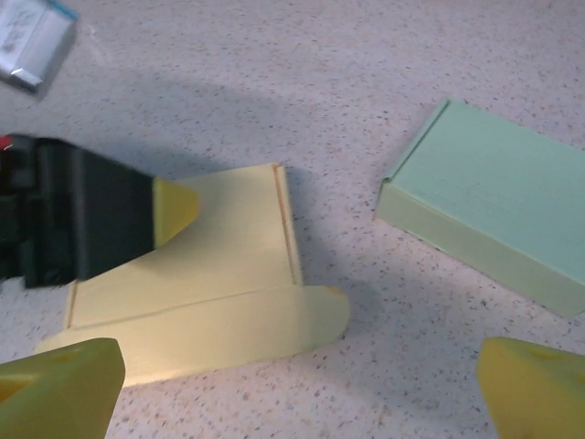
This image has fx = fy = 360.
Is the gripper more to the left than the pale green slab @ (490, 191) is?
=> Yep.
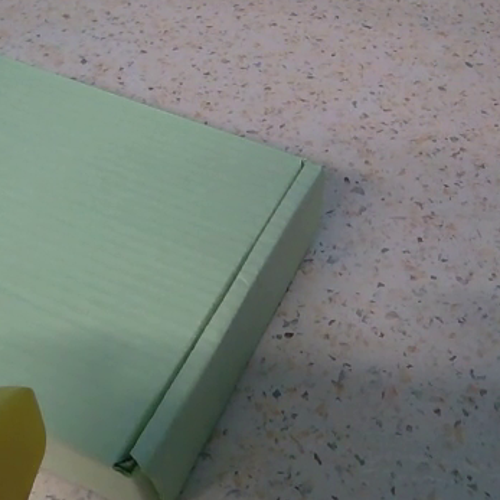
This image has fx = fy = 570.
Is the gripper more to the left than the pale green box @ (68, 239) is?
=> Nope.
